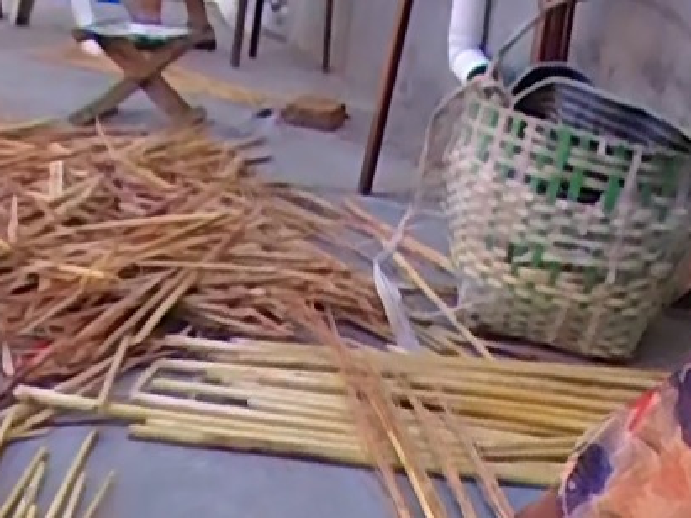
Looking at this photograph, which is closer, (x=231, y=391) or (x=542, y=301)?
(x=231, y=391)

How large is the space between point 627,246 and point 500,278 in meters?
0.138

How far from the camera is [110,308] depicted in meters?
0.968

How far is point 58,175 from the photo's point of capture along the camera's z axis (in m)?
1.215

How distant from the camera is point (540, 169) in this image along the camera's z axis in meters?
1.016

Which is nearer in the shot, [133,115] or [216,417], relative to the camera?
[216,417]

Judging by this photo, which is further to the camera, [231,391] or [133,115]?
[133,115]

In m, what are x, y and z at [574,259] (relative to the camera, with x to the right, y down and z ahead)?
(0.238, 0.001, 1.023)

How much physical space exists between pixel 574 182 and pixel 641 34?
64.8 cm

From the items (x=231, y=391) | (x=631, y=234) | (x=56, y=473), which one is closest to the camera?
(x=56, y=473)

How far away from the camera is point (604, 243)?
39.80 inches

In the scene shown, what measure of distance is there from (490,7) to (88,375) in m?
1.637

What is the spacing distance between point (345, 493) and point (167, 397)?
0.199 metres

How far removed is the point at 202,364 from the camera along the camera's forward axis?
3.040 ft

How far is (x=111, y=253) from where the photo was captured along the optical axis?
1.006m

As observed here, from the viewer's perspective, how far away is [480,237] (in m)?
1.070

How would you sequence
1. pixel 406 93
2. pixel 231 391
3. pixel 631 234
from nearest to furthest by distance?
pixel 231 391 < pixel 631 234 < pixel 406 93

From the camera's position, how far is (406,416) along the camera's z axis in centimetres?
85.5

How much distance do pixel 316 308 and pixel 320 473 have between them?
0.282 metres

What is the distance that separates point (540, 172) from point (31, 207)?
573 mm

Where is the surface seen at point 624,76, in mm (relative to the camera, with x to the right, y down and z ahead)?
(435, -285, 1534)

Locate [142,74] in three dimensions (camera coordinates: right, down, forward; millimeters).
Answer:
(-473, -428, 2281)

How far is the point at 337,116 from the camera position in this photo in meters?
2.557
